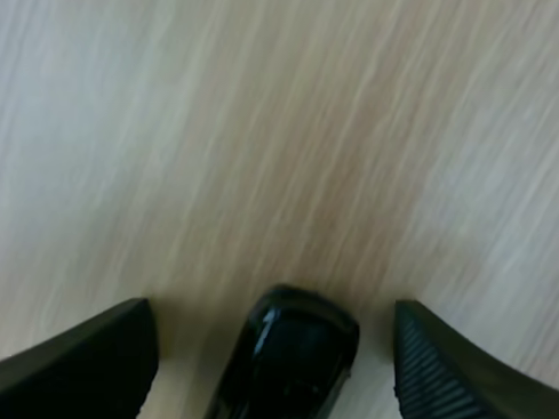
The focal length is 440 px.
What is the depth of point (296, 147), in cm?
11.5
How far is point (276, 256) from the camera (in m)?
0.120
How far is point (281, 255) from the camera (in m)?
0.120
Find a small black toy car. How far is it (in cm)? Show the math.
Position in the image: (279, 376)
Edges: (226, 368), (330, 414)
Apparent span = √((330 - 226)² + (414 - 368)²) = 114 px
Real span ≈ 2.8 cm
Depth = focal length · real span / apparent span = 440 · 2.8 / 114 = 10.8 cm
